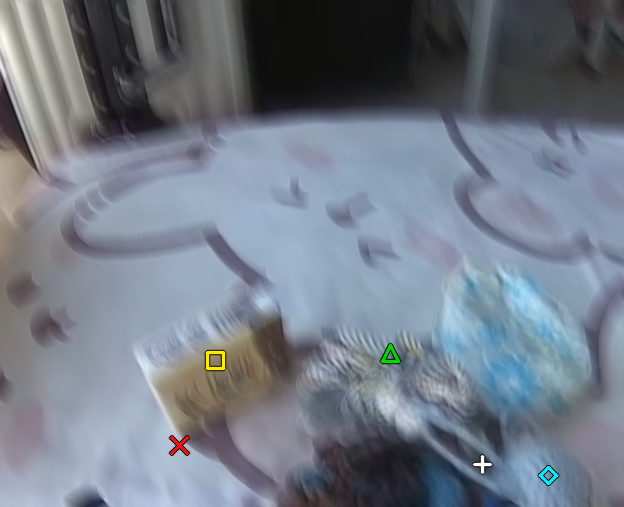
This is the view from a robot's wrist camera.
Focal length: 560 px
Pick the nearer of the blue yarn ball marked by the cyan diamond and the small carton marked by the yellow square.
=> the blue yarn ball
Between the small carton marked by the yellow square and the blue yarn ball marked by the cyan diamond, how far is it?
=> 16.3 cm
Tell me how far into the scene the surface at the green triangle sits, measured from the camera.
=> 27.1 cm
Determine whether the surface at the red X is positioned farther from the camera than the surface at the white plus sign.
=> yep
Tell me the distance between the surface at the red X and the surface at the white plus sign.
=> 15.7 cm
